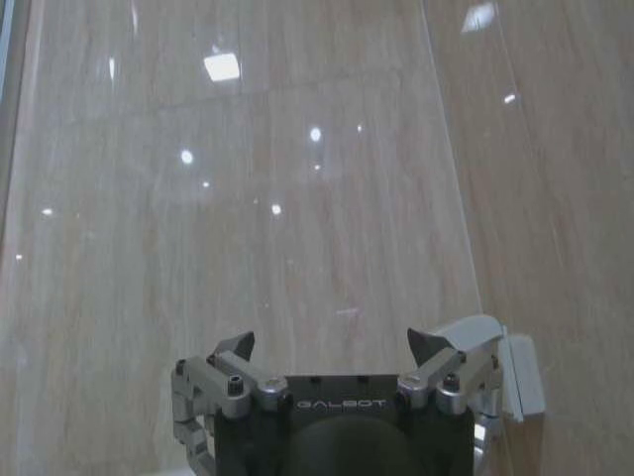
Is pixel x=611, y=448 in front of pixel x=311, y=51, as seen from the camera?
yes
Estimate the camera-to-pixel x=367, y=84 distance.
76.2cm
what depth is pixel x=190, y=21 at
85.5cm
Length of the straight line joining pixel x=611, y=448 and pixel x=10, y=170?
119.6cm
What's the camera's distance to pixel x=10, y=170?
76.5cm
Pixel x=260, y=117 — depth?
77.5cm
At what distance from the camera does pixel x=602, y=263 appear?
34.8cm
